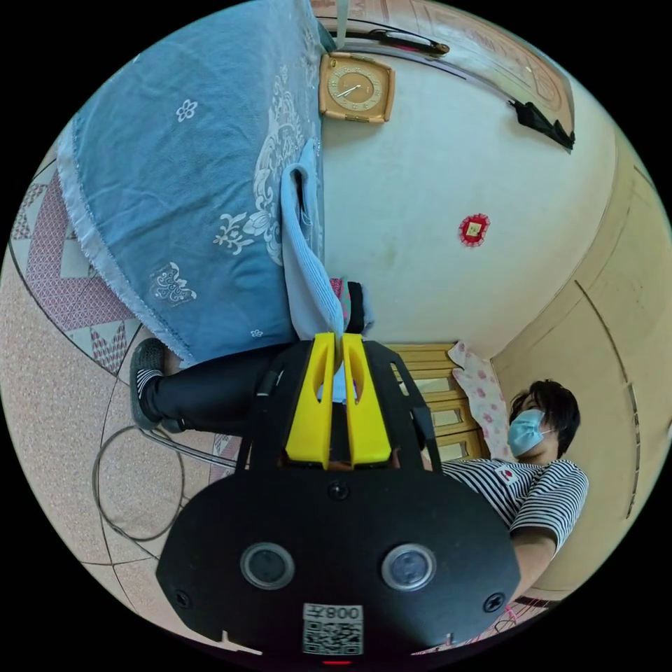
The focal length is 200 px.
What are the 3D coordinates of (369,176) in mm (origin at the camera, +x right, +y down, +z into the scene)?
(247, -1301, 1212)

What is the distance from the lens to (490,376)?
2.863m

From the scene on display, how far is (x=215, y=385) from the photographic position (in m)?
0.416

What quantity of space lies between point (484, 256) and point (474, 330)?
1500 millimetres

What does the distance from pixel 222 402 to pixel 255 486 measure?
1.516 ft

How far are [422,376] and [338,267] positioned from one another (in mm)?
2033

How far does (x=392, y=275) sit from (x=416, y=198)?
34.68 inches

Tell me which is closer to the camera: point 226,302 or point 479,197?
point 226,302

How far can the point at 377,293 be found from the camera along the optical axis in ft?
7.562

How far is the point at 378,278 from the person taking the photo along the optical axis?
2121 millimetres

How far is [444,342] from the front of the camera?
3.153 metres

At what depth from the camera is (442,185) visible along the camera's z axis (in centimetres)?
120.4

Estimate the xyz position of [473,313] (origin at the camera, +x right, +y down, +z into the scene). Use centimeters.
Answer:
(203.4, -43.1, 251.1)

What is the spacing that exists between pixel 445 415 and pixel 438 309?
1.564 meters

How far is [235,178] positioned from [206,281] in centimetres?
21.6

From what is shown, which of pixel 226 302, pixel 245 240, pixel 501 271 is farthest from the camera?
pixel 501 271

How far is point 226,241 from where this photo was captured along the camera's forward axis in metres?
0.276

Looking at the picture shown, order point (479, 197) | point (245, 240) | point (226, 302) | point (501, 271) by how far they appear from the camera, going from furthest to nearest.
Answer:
point (501, 271) > point (479, 197) > point (226, 302) > point (245, 240)

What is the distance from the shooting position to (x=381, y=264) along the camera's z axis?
6.393 feet

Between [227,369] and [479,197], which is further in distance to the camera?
[479,197]

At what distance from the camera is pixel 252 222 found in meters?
0.273

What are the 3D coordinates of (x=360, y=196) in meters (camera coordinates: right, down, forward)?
(0.190, -1.204, 1.358)

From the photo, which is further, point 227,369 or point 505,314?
point 505,314
